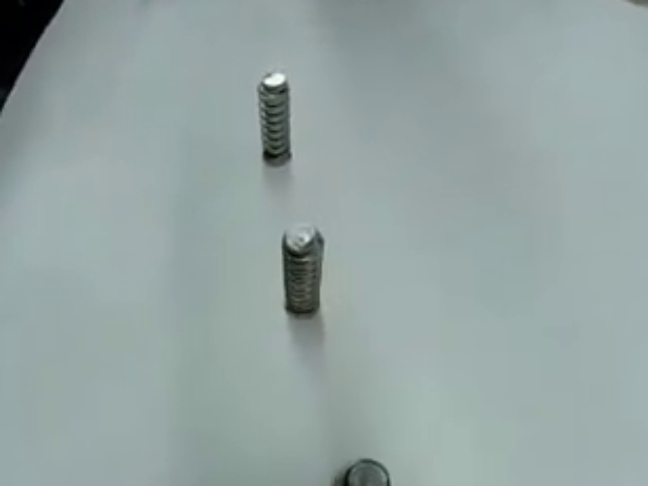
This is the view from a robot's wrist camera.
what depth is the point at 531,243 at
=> 238mm
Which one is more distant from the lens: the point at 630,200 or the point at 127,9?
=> the point at 127,9
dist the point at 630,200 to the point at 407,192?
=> 171mm
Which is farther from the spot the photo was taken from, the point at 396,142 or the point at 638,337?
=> the point at 396,142
